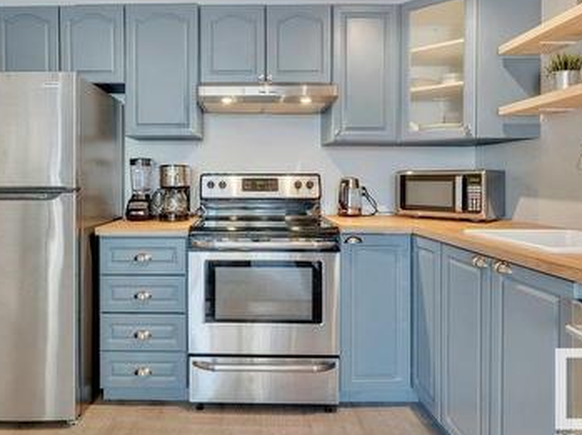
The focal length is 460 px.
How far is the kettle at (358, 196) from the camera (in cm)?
273.6
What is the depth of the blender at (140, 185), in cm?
272.5
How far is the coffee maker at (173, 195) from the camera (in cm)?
270.3
